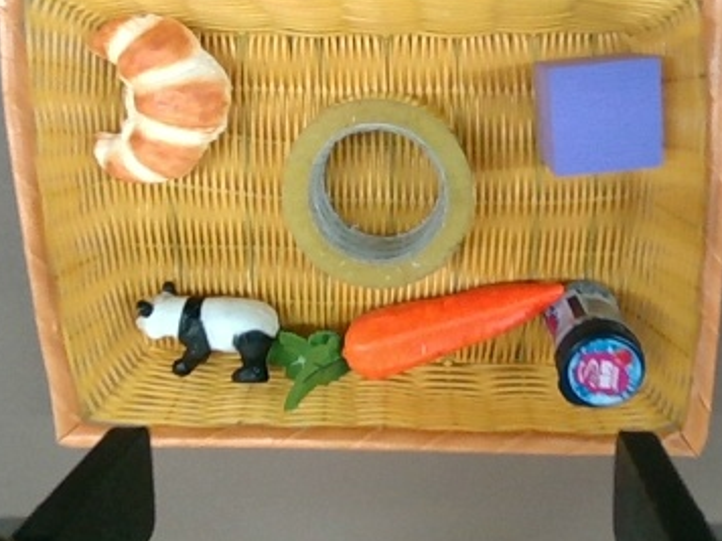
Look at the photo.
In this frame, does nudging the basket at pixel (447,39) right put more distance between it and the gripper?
Yep

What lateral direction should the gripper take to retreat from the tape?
Right

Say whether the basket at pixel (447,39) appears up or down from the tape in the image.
Up

